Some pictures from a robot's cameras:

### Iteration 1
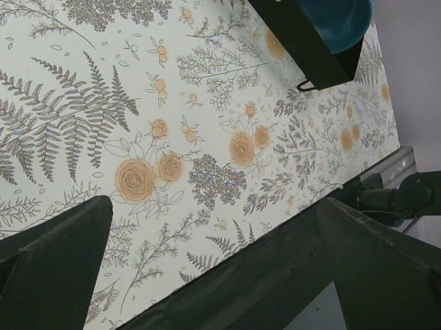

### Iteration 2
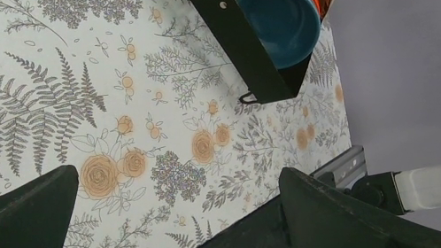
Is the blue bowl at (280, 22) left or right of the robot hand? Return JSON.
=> {"answer": "right"}
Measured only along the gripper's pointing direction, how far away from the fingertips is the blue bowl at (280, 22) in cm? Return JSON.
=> {"answer_cm": 31}
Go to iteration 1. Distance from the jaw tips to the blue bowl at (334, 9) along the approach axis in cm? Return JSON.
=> {"answer_cm": 35}

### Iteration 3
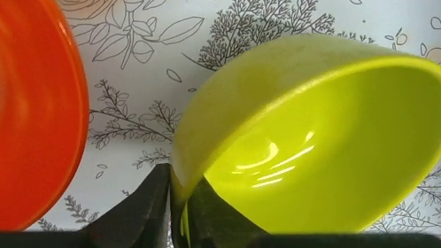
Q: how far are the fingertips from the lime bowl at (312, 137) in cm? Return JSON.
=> {"answer_cm": 7}

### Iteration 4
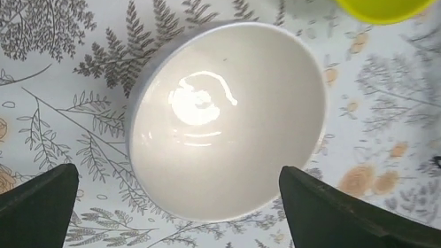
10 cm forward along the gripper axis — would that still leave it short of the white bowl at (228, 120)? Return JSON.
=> {"answer": false}

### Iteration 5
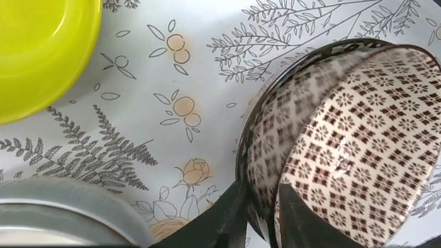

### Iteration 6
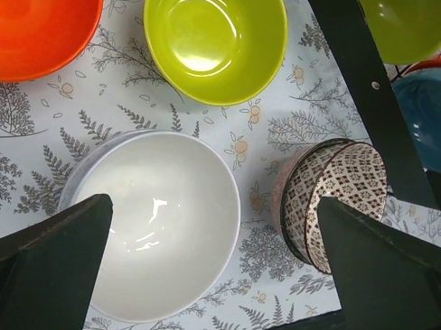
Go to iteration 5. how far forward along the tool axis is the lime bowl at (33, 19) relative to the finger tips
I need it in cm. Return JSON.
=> {"answer_cm": 7}
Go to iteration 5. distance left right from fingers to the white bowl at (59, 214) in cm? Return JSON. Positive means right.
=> {"right_cm": -8}
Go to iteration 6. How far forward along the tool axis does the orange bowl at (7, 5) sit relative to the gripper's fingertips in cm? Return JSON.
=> {"answer_cm": 13}
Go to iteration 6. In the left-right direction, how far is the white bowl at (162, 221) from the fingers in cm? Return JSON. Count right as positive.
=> {"right_cm": -4}
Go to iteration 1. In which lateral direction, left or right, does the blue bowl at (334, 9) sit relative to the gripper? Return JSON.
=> {"answer": "right"}
